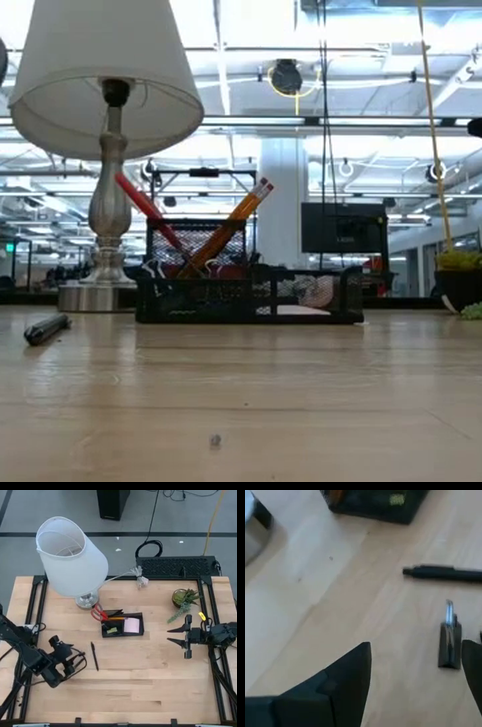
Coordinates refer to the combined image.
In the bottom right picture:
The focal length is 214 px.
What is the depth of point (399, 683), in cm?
14.6
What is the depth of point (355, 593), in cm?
18.9
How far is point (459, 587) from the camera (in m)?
0.17
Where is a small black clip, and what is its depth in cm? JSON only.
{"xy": [449, 641], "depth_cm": 14.6}
